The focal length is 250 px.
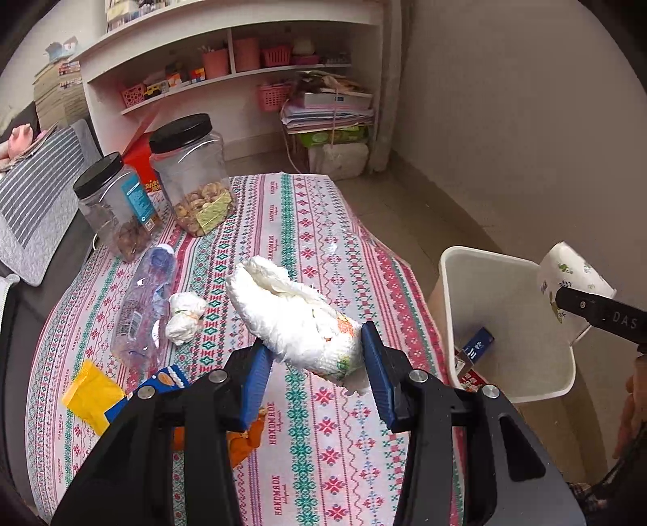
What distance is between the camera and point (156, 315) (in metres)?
0.217

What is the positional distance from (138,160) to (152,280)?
69.6 centimetres

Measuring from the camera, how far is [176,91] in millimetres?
660

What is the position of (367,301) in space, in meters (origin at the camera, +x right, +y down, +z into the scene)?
(0.054, 0.037, 0.271)

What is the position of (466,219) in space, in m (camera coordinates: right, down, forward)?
(0.462, -0.151, 0.672)

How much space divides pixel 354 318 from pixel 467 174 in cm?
64.3

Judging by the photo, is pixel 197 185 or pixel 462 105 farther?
pixel 462 105

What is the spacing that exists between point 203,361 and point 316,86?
2.811 ft

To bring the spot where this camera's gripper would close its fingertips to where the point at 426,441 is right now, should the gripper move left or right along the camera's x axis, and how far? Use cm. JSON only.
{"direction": "right", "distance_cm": 2.6}

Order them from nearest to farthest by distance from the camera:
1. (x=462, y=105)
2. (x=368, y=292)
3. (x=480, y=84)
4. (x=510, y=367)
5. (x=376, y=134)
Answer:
(x=368, y=292) → (x=510, y=367) → (x=480, y=84) → (x=462, y=105) → (x=376, y=134)

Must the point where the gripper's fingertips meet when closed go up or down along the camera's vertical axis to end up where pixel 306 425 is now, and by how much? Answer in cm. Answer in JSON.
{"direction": "down", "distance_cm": 10.3}

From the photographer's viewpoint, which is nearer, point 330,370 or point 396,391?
point 396,391

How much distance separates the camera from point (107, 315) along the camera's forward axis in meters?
0.255

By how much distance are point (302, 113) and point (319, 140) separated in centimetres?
11.8

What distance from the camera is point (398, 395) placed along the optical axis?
67 mm

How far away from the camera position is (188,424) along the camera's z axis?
49 mm

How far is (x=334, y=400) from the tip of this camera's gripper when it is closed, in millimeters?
112

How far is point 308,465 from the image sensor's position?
0.532ft

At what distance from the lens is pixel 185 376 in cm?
21.4

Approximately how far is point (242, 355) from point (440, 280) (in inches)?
10.98

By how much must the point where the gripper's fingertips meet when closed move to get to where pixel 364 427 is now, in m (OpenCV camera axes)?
(0.041, 0.106, 0.054)

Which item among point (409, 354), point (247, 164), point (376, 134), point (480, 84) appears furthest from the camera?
point (247, 164)

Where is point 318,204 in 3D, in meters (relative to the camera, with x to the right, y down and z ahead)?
(0.000, -0.099, 0.386)

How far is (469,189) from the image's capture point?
2.072 ft

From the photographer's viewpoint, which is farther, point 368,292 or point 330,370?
point 368,292

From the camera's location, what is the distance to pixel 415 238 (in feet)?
2.358

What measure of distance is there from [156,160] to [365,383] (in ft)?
1.137
